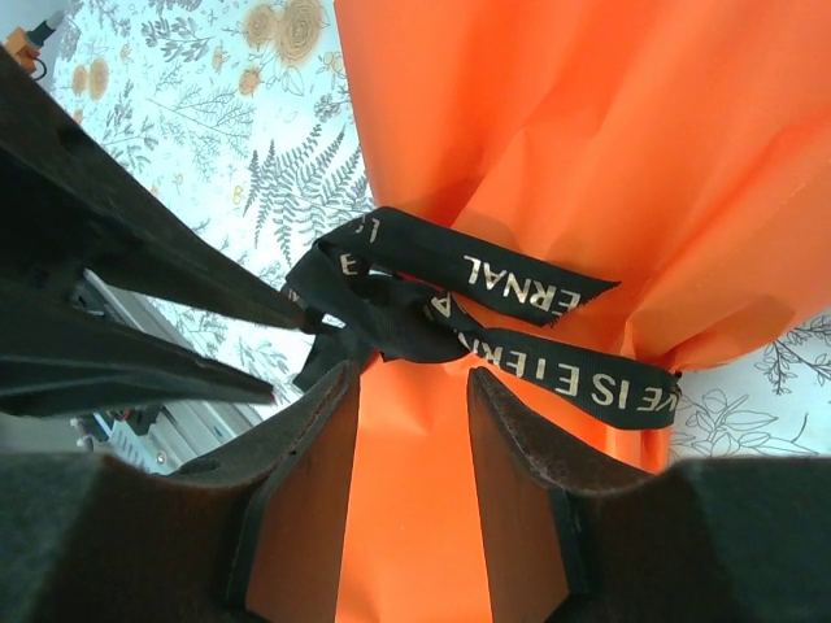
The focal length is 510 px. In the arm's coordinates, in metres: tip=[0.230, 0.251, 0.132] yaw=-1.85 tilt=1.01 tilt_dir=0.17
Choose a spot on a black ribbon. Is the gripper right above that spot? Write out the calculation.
Black ribbon: pixel (520, 292)
Where the gripper would land: (484, 362)
Error right in the picture ≈ 0.010 m
Error up in the picture ≈ 0.026 m
Picture right, in the arm's axes = (cos(yaw), sin(yaw)) = (cos(-1.85), sin(-1.85)) = (-0.276, -0.961)
Picture up, in the arm's axes = (-sin(yaw), cos(yaw)) = (0.961, -0.276)
Move = error right · picture right + error up · picture up = 0.010 · (-0.276, -0.961) + 0.026 · (0.961, -0.276) = (0.022, -0.017) m
New position = tip + move = (0.230, 0.251) + (0.022, -0.017) = (0.252, 0.234) m
Distance to move = √(0.022² + (-0.017)²) = 0.028 m
Lined up (within 0.02 m)? 0.028 ≥ 0.02, so no
